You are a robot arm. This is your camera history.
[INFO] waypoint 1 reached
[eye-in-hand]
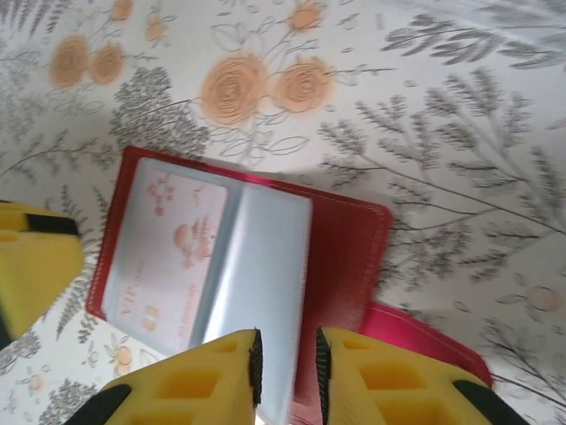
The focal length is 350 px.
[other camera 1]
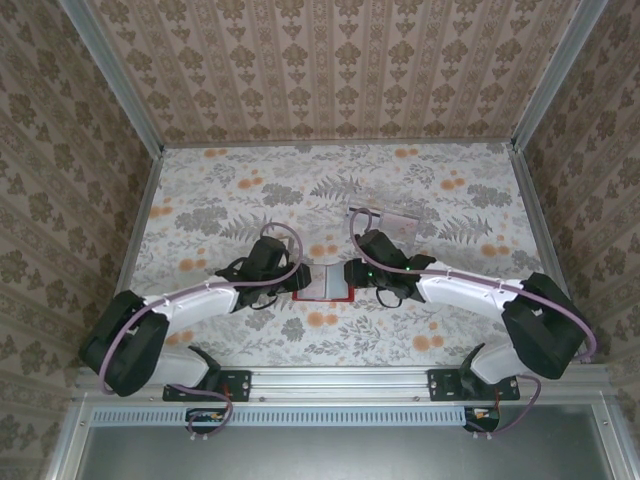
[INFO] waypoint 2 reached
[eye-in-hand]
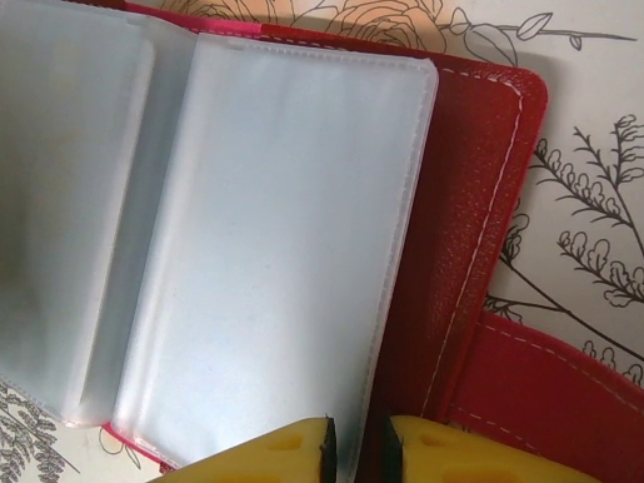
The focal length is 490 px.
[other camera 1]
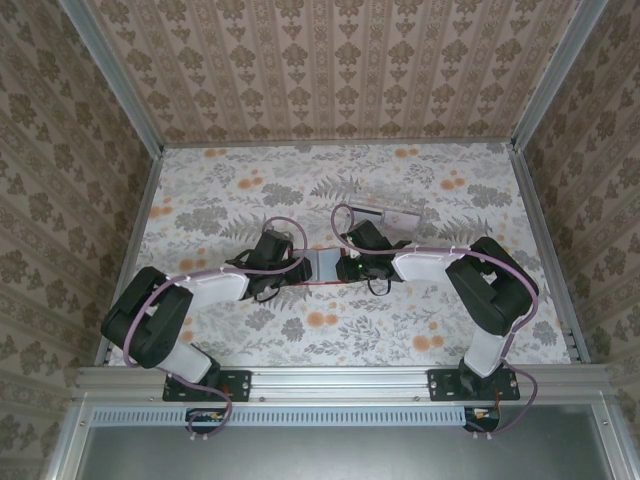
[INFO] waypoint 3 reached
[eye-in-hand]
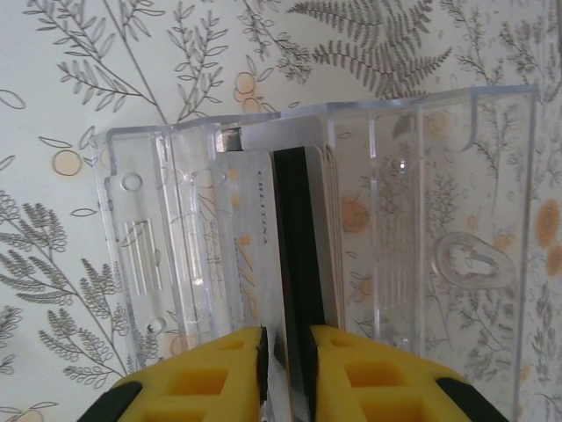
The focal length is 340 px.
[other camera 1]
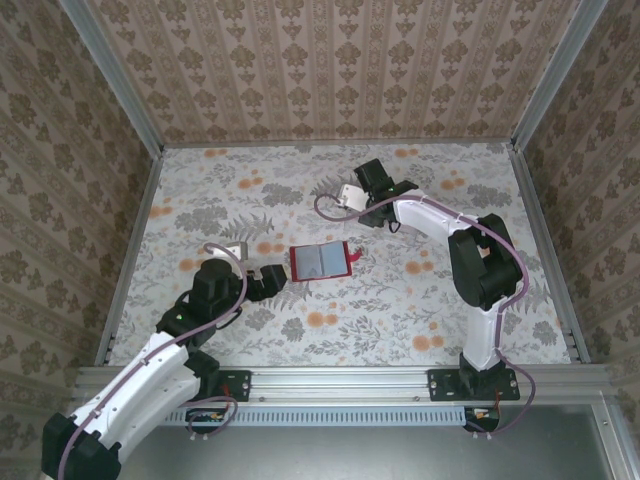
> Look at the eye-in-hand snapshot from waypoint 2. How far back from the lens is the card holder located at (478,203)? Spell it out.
eight centimetres
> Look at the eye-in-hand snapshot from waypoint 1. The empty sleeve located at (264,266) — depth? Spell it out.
sixteen centimetres
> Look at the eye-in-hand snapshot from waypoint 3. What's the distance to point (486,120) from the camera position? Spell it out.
twenty-three centimetres
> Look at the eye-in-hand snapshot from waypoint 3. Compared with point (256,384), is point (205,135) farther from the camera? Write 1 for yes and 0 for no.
1
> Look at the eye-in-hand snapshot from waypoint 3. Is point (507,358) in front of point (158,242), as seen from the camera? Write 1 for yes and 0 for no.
0
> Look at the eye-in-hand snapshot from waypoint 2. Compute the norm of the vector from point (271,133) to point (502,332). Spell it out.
six centimetres
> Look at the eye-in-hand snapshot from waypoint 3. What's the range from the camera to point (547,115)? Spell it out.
twenty-seven centimetres
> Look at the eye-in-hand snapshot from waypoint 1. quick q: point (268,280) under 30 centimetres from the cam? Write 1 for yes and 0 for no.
1
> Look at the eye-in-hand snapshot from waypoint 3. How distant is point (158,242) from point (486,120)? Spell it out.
twenty-two centimetres
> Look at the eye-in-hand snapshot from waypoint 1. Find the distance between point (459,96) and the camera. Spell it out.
fifteen centimetres
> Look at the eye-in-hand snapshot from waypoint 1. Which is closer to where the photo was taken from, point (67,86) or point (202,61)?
point (202,61)
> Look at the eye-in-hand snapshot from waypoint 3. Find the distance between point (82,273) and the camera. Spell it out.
thirteen centimetres
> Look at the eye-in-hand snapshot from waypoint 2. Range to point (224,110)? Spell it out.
ten centimetres
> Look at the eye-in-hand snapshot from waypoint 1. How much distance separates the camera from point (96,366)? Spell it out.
twenty-one centimetres
